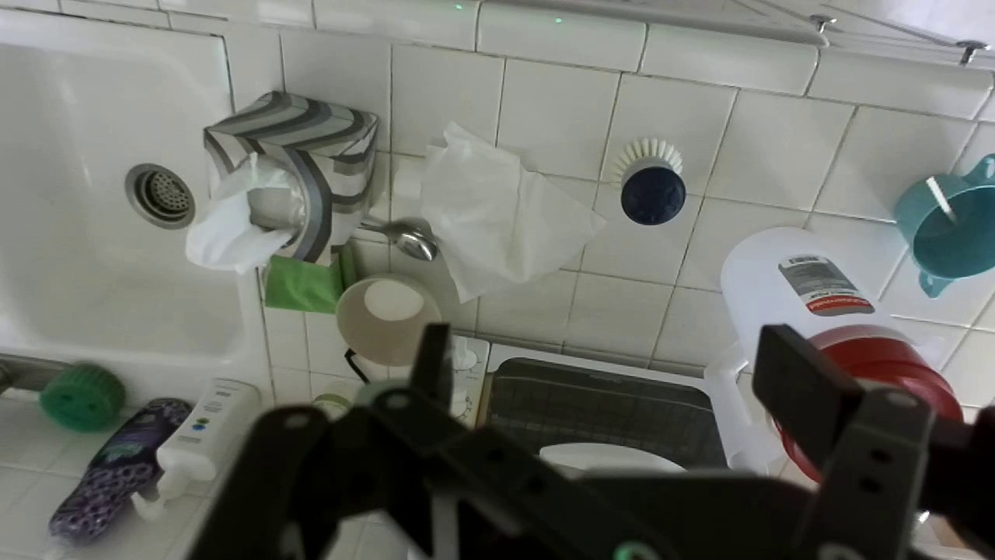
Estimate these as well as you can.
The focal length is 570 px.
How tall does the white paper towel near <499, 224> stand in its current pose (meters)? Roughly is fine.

Its top is 0.03 m up.

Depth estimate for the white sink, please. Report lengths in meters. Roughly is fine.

Depth: 0.79 m.

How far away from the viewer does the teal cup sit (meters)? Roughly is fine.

0.56 m.

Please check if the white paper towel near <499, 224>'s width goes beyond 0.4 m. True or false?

False

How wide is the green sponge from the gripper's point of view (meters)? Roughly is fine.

Looks like 0.10 m.

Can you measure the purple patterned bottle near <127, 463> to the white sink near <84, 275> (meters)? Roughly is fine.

That's roughly 0.27 m.

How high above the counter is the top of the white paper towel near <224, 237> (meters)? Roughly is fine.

Its top is 0.21 m up.

